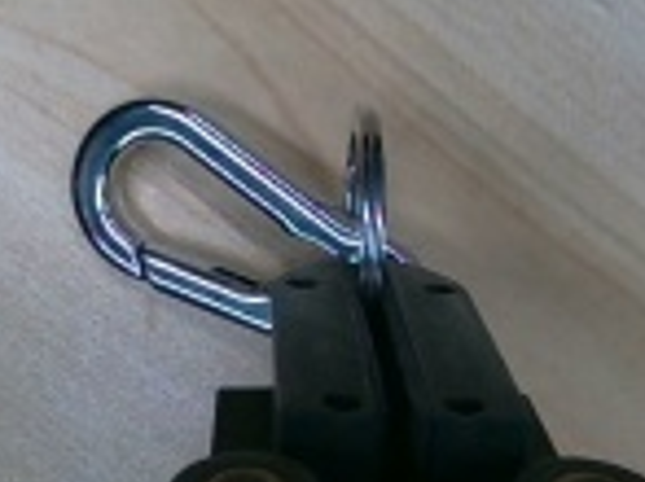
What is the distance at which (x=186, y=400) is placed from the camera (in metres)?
0.13

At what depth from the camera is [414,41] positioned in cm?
12.3

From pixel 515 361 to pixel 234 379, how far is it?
0.122 feet

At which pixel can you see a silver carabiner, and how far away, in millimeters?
[177, 212], 125 millimeters

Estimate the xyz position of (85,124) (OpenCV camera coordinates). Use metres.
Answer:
(-0.031, -0.015, 0.125)

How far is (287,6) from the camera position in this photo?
0.403 feet

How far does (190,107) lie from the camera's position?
124mm

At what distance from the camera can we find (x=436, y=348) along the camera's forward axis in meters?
0.09

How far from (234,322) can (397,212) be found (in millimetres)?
26

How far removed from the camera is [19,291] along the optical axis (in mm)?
127

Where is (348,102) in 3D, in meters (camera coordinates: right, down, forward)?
(0.003, -0.017, 0.124)

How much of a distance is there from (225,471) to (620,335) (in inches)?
2.74

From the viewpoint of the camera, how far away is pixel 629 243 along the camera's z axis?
12.5 centimetres

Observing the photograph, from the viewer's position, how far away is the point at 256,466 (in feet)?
0.24

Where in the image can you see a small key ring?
(366, 190)
